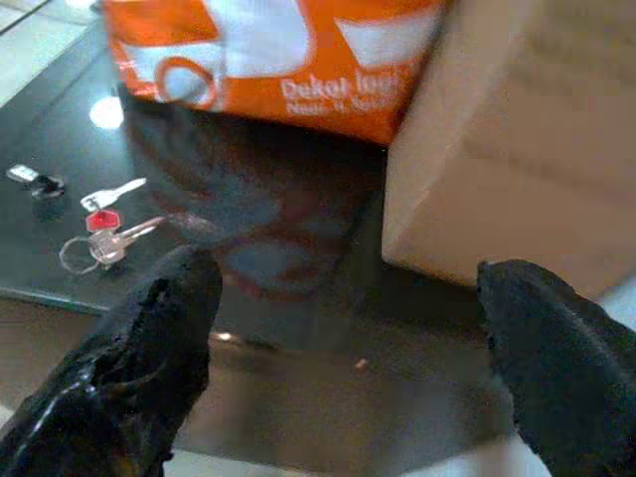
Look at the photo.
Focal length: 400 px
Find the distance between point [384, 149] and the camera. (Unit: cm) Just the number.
38.8
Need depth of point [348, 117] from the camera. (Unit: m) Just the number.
0.360
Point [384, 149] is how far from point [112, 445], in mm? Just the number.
359
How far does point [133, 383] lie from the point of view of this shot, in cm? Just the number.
6.4
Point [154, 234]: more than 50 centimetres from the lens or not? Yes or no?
no
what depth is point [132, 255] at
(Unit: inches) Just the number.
10.8
